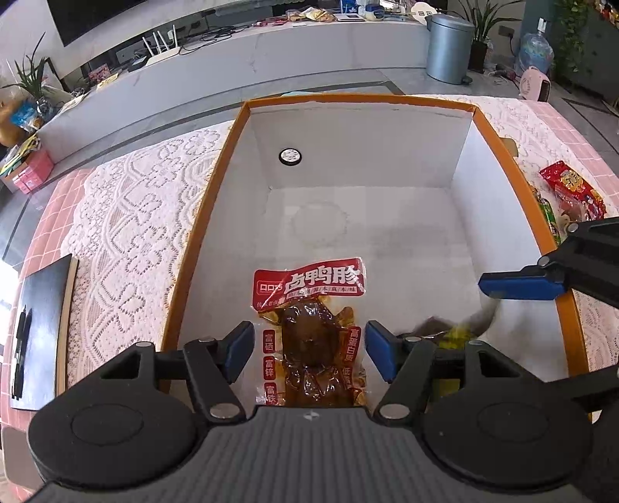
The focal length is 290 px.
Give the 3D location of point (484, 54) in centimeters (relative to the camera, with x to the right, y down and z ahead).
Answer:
(113.9, -134.3, 128.1)

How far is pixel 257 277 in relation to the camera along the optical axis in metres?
0.18

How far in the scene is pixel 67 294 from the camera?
10.06 inches

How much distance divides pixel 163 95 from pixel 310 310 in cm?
163.1

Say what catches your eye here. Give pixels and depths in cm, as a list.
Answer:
- red duck packet [309, 328]: 14.8 cm
- orange-rimmed box [201, 232]: 15.4 cm

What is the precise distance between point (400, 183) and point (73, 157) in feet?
6.37

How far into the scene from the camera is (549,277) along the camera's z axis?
104mm

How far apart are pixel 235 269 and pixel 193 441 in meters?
0.16

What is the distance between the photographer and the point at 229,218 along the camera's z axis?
197 millimetres

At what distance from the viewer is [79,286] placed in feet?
0.89

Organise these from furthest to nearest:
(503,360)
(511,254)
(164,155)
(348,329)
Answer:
1. (164,155)
2. (511,254)
3. (348,329)
4. (503,360)

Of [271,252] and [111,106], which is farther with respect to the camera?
[111,106]

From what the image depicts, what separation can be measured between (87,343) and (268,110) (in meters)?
0.30

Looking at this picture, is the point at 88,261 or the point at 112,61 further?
the point at 112,61

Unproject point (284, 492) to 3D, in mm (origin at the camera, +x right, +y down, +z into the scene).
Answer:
(-4, 39, 36)

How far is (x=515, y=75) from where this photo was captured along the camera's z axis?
1336mm

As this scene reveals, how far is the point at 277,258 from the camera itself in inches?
10.50

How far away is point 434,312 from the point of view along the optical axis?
22.8 centimetres
